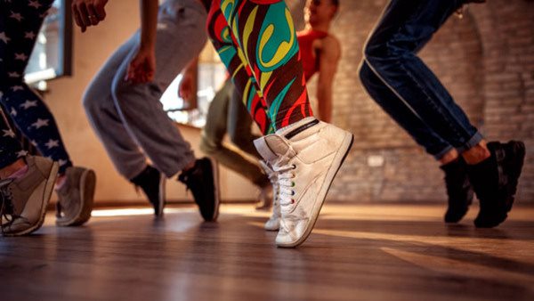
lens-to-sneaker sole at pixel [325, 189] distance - 145 centimeters
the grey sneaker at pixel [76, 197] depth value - 215 centimeters
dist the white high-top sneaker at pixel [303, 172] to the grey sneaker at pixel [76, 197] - 95 centimeters
